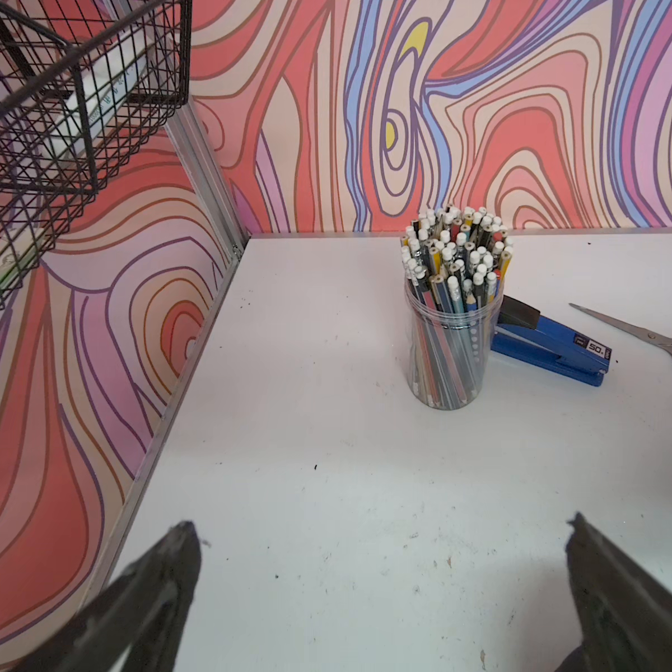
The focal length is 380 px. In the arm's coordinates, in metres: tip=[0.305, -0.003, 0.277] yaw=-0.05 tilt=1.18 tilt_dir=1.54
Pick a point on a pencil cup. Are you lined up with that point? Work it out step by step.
Pencil cup: at (448, 337)
Spot straight below the gripper: (396, 634)
Offset right in the picture ≈ 0.054 m
Offset up in the picture ≈ 0.180 m
Picture right, in the arm's axes = (cos(yaw), sin(yaw)) = (cos(-0.05), sin(-0.05)) = (0.999, -0.050)
Picture up, in the arm's axes = (-sin(yaw), cos(yaw)) = (0.050, 0.999)
Move = offset right × picture right + offset up × picture up = 0.054 × (0.999, -0.050) + 0.180 × (0.050, 0.999) = (0.063, 0.177) m
Target = tip + move = (0.305, -0.003) + (0.063, 0.177) = (0.368, 0.174) m
Length of the move = √(0.063² + 0.177²) = 0.188 m
Lined up (within 0.02 m)? 0.188 ≥ 0.02, so no
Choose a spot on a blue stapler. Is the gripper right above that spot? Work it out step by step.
Blue stapler: at (530, 339)
Spot straight below the gripper: (396, 634)
Offset right in the picture ≈ 0.156 m
Offset up in the picture ≈ 0.235 m
Picture right, in the arm's axes = (cos(yaw), sin(yaw)) = (cos(-0.05), sin(-0.05)) = (0.999, -0.050)
Picture up, in the arm's axes = (-sin(yaw), cos(yaw)) = (0.050, 0.999)
Move = offset right × picture right + offset up × picture up = 0.156 × (0.999, -0.050) + 0.235 × (0.050, 0.999) = (0.168, 0.227) m
Target = tip + move = (0.305, -0.003) + (0.168, 0.227) = (0.473, 0.224) m
Length of the move = √(0.168² + 0.227²) = 0.282 m
Lined up (within 0.02 m)? 0.282 ≥ 0.02, so no
